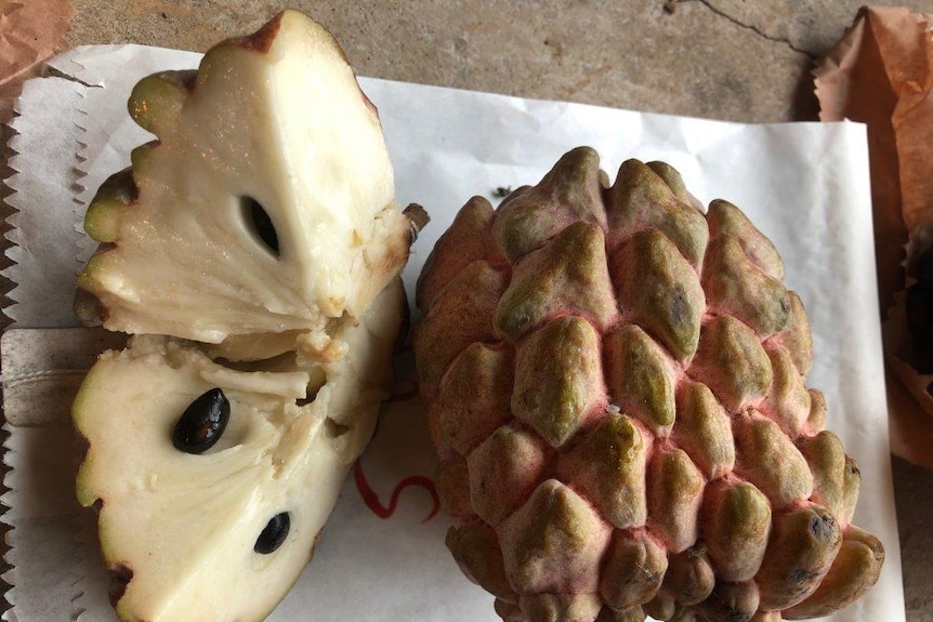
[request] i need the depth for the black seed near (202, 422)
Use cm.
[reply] around 26 cm
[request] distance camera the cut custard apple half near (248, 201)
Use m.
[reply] around 0.26 m
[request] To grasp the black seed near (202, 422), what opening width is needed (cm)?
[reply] around 1 cm
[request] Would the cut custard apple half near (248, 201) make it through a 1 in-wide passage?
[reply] nope
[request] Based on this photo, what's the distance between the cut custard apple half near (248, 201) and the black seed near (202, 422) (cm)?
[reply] around 5 cm
